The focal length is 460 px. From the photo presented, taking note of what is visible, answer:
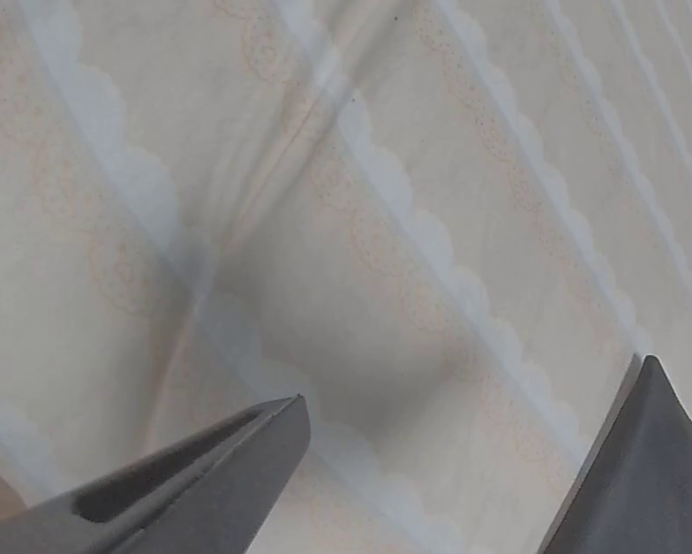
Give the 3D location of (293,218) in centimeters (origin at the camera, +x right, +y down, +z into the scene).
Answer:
(-1.8, -1.9, 15.7)

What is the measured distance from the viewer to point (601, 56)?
0.227m

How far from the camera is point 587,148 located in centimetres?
21.8

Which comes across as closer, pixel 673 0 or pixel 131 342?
pixel 131 342

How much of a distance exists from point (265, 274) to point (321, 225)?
0.99 inches

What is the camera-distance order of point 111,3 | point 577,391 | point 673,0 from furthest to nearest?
point 673,0
point 577,391
point 111,3

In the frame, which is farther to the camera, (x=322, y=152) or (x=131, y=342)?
(x=322, y=152)

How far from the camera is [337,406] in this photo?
0.529 ft

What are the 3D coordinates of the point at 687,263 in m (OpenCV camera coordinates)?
(0.233, -0.001, 0.261)

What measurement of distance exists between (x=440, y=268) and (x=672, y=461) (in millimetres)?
194

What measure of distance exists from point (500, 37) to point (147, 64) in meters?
0.156

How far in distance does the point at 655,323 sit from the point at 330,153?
22.2cm

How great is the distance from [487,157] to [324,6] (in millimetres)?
93

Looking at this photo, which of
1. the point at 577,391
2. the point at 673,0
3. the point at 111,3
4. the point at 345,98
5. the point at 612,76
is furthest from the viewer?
the point at 673,0

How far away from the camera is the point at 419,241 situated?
0.176 metres

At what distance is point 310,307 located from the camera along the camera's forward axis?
0.521ft

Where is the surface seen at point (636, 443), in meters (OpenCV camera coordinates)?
(0.145, 0.097, 0.208)

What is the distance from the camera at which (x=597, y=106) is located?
0.224 metres

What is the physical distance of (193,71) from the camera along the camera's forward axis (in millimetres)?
142

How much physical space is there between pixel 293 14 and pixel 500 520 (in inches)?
8.66

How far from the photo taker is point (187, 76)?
14.1 cm

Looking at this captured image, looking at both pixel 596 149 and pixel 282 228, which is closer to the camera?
pixel 282 228

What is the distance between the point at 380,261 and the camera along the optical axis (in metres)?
0.169
